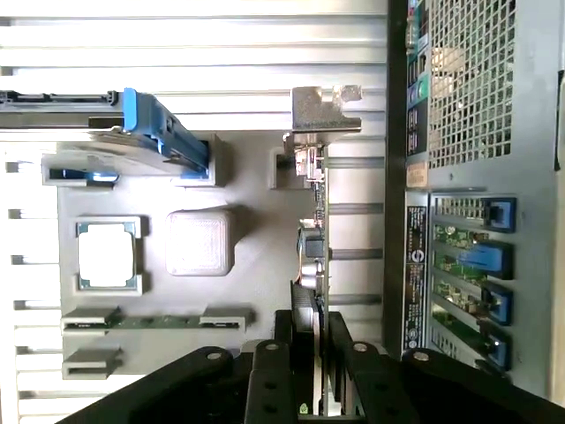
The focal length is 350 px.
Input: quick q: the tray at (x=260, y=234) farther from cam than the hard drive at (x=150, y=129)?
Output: Yes.
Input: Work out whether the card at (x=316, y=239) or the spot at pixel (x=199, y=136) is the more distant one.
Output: The spot at pixel (x=199, y=136).
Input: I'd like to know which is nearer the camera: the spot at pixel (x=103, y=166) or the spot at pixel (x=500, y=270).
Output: The spot at pixel (x=500, y=270).
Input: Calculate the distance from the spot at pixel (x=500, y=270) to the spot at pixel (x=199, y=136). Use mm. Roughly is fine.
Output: 200 millimeters.
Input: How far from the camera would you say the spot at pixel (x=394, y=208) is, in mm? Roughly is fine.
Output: 280 millimeters.
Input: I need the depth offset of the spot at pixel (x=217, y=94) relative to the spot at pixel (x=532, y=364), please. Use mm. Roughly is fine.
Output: 156 millimeters.
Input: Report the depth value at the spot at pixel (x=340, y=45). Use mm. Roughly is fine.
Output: 291 millimeters.
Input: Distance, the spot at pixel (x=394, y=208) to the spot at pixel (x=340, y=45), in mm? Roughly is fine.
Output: 144 millimeters.
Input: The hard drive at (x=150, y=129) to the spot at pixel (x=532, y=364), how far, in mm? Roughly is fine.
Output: 179 millimeters.
